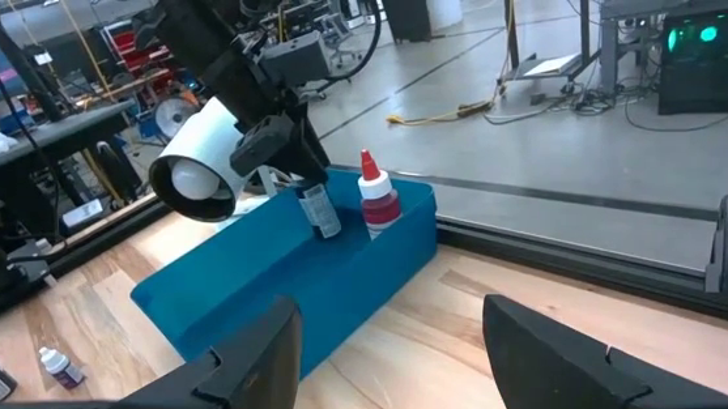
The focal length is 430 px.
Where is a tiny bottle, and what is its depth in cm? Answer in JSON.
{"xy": [68, 374], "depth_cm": 40.8}
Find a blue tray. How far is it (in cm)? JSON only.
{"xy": [263, 261], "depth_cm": 48.1}
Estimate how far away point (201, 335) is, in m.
0.421
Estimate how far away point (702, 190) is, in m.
1.698
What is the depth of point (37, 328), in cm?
53.8
